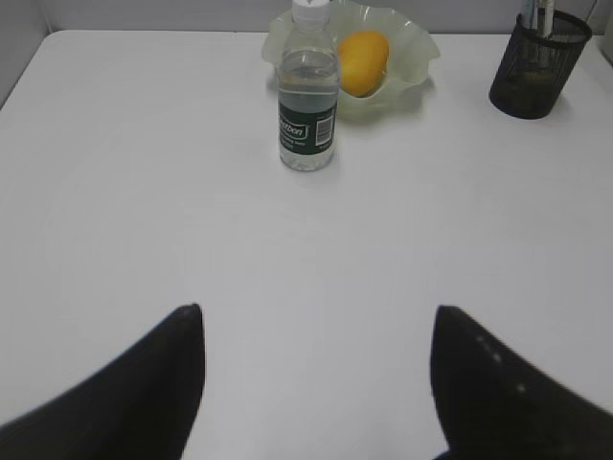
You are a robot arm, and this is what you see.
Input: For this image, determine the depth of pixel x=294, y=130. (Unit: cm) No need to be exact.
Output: 45 cm
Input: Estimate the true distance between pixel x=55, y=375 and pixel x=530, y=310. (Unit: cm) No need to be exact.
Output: 38 cm
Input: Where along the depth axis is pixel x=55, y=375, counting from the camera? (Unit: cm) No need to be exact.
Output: 35 cm
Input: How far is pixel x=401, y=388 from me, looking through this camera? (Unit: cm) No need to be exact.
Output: 35 cm
